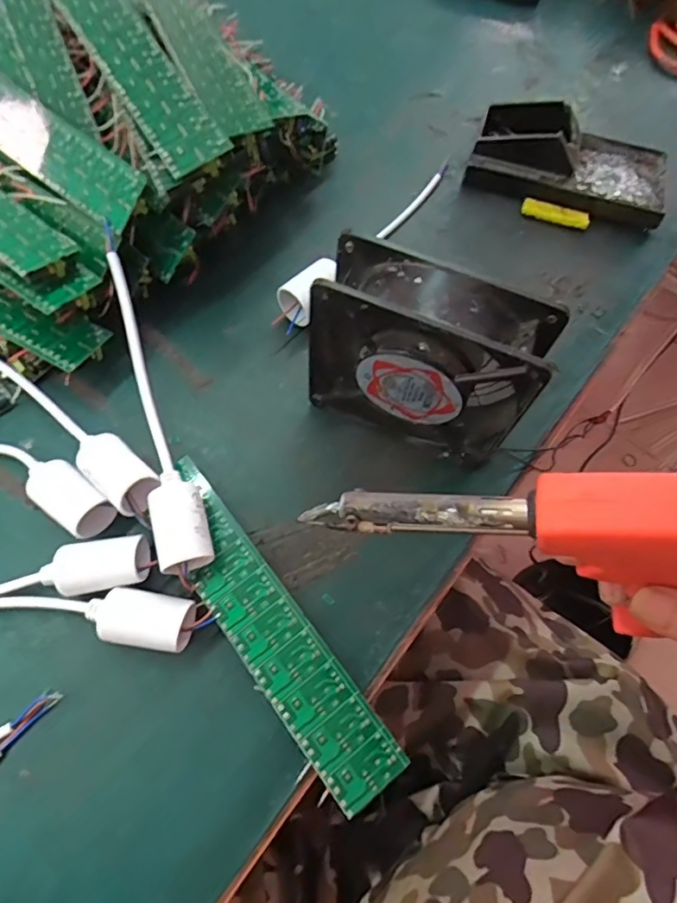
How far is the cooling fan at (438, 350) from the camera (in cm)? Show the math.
Opposite edges: (311, 289), (550, 378)
Real size: about 14.5 cm
Size in pixels = sqrt((550 - 311)^2 + (378 - 289)^2) = 255 px
Focal length: about 550 px
Distance = focal length * real size / size in pixels = 550 * 14.5 / 255 = 31.3 cm
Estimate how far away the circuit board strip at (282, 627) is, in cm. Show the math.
Opposite edges: (179, 469), (392, 781)
Real size: about 20.2 cm
Size in pixels = sqrt((392 - 179)^2 + (781 - 469)^2) = 378 px
Distance = focal length * real size / size in pixels = 550 * 20.2 / 378 = 29.4 cm
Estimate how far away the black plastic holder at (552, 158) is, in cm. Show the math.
Opposite edges: (475, 142), (665, 191)
Real size: about 16.0 cm
Size in pixels = sqrt((665 - 475)^2 + (191 - 142)^2) = 196 px
Distance = focal length * real size / size in pixels = 550 * 16.0 / 196 = 44.9 cm
